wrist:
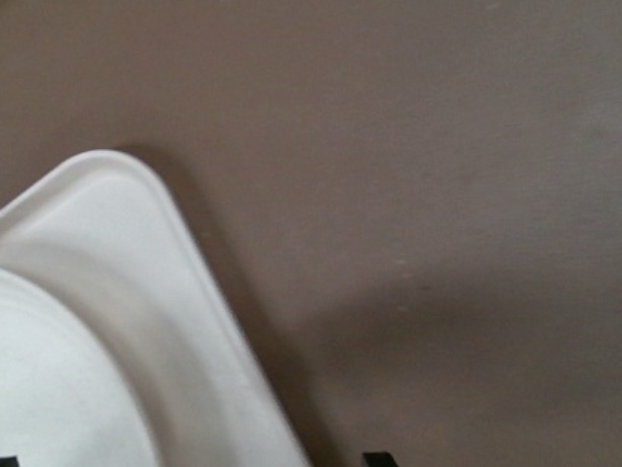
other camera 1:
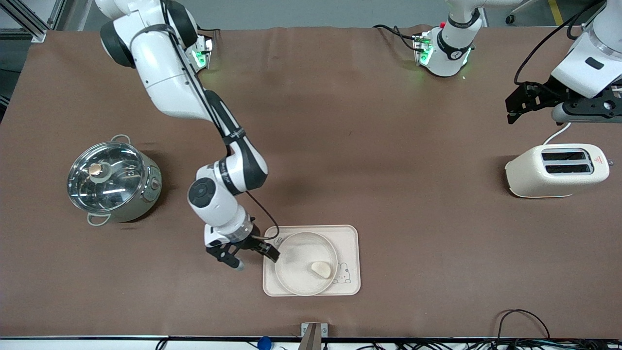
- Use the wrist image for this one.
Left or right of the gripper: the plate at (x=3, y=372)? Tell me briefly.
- The plate at (x=3, y=372) is positioned to the gripper's left.
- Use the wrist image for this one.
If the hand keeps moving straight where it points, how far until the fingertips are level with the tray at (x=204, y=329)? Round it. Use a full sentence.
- In the gripper's forward direction, the gap from the tips to the tray at (x=204, y=329) measures 6 centimetres.
